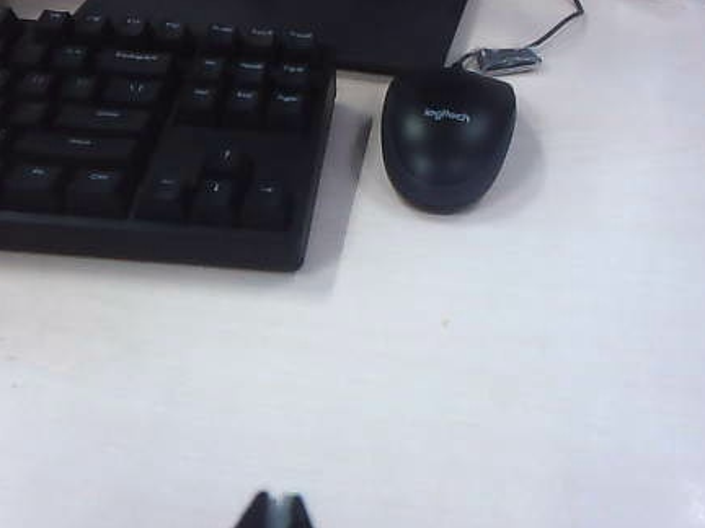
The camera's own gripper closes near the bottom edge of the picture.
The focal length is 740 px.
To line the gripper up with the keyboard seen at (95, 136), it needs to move ten centimetres to the left.
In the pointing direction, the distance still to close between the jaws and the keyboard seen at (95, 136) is twenty-two centimetres.
